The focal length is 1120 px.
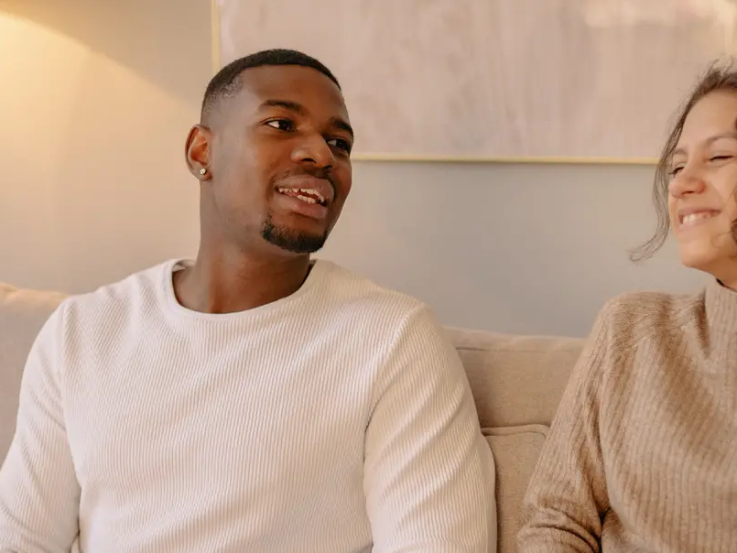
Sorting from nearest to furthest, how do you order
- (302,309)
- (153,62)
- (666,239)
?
(302,309)
(666,239)
(153,62)

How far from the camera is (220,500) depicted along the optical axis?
145cm

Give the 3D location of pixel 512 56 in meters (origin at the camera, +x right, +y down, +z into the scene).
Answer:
(0.24, -0.37, 1.88)

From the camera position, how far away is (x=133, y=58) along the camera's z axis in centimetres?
226

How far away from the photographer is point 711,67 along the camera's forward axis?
173 centimetres

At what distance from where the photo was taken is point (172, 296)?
1.62 meters

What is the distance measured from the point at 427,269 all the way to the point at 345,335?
0.56m

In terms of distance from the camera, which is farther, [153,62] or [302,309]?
[153,62]

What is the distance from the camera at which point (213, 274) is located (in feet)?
5.28

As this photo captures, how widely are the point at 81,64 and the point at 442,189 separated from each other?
85 cm

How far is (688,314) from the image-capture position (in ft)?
4.66

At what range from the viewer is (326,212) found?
1.55m

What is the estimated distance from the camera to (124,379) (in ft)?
5.10

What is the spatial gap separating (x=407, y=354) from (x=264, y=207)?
0.94 ft

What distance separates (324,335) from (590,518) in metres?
0.41

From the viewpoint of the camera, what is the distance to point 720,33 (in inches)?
68.8

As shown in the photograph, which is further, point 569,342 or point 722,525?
point 569,342

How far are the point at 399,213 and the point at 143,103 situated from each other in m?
0.61

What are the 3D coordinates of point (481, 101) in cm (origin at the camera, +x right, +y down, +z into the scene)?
(19, -30, 191)

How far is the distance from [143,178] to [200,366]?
2.85 ft

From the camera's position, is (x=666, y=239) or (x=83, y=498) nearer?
(x=83, y=498)

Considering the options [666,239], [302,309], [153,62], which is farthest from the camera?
[153,62]

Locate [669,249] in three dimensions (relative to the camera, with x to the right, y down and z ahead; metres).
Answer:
(0.49, -0.04, 1.86)
